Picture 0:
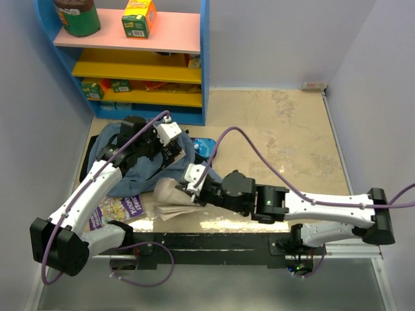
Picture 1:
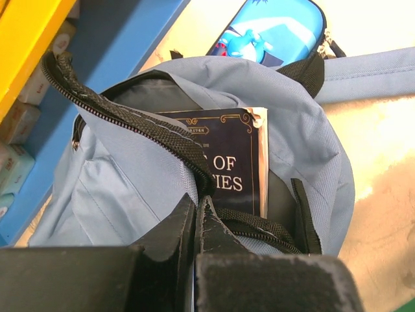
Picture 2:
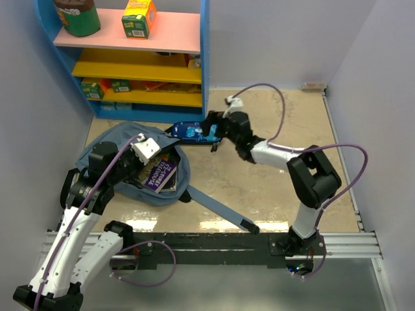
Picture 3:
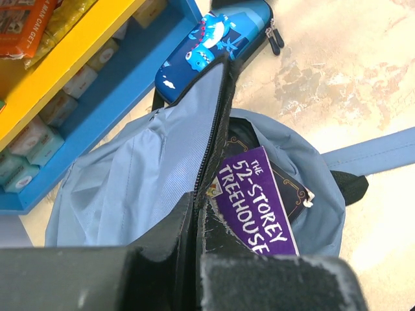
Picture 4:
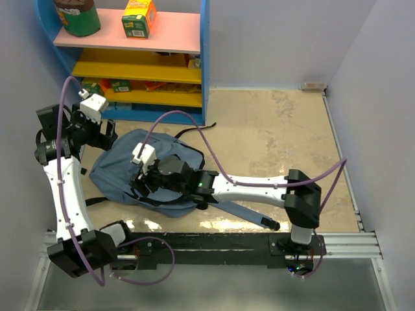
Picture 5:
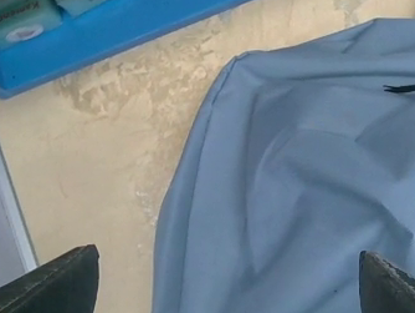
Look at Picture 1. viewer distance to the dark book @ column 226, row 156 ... 24 centimeters
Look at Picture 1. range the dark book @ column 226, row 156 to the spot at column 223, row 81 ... 8 centimeters
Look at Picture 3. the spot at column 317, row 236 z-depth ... 29 centimeters
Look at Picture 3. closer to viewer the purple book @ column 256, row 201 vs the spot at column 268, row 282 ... the spot at column 268, row 282
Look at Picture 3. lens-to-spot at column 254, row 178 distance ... 29 centimeters
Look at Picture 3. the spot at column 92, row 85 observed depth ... 51 centimeters
